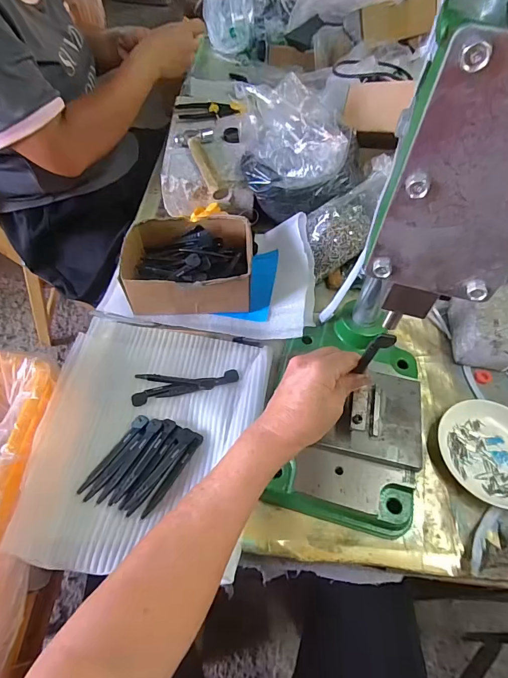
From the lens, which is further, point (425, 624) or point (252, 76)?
point (252, 76)

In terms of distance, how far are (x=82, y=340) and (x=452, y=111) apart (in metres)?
0.442

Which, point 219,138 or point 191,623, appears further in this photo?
point 219,138

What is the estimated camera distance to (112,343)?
0.492 metres

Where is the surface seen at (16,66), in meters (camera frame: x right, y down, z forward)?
(-0.314, -0.360, 0.521)

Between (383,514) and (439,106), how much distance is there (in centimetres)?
34.4

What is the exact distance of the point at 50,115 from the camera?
1.829 feet

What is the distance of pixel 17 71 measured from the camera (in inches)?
20.51

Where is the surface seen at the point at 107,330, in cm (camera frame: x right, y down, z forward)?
(-18.6, -1.1, 49.9)

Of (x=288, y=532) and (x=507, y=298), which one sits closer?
(x=288, y=532)

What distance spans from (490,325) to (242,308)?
0.302 meters

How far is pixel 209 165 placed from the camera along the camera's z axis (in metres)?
0.569

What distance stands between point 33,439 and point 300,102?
0.579 m

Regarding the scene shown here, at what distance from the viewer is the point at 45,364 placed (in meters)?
0.439

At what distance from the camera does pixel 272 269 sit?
1.845 feet

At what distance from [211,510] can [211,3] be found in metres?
1.132

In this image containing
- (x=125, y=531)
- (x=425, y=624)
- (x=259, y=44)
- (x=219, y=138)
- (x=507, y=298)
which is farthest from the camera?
(x=259, y=44)

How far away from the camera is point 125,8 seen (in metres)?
2.039

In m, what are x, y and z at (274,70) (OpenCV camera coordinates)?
(0.048, -0.614, 0.902)

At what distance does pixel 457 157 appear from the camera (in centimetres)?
18.1

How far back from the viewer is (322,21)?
0.912 metres

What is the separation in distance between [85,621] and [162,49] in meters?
0.715

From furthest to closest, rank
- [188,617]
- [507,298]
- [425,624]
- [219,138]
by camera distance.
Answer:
[425,624]
[219,138]
[507,298]
[188,617]
